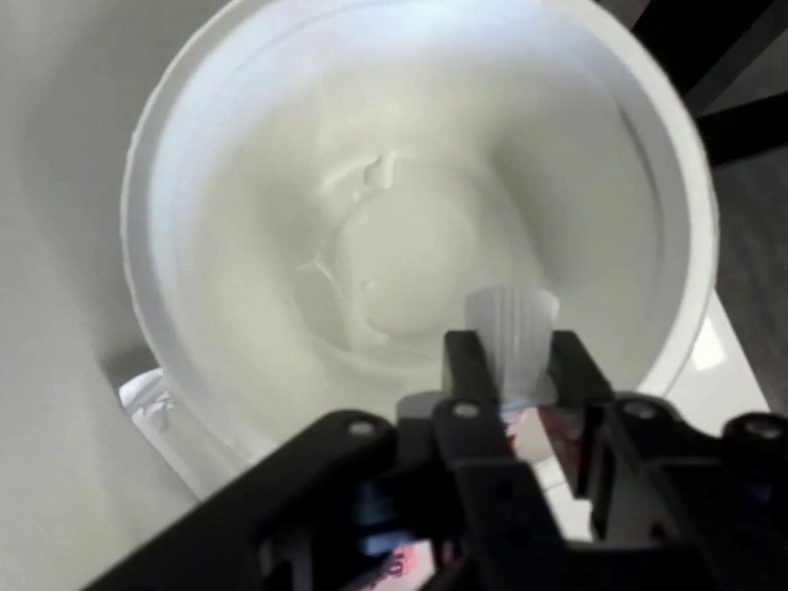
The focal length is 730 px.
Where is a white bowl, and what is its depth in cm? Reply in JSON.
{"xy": [231, 202], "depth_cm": 21.8}
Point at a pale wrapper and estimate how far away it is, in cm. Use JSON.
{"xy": [187, 439], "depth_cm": 22.4}
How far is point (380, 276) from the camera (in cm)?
24.1
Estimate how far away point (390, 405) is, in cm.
23.1
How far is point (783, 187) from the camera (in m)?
1.20
